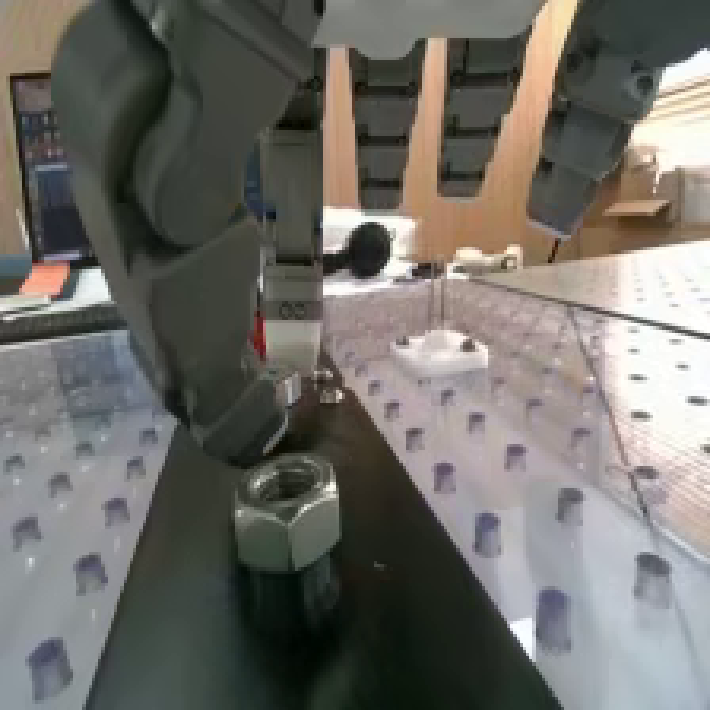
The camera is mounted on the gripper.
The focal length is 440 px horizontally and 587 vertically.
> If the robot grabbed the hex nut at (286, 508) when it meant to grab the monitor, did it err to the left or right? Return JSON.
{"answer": "right"}
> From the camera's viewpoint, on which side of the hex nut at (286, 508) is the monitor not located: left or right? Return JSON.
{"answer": "right"}
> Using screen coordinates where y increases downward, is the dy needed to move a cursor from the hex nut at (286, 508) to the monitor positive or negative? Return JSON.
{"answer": "negative"}
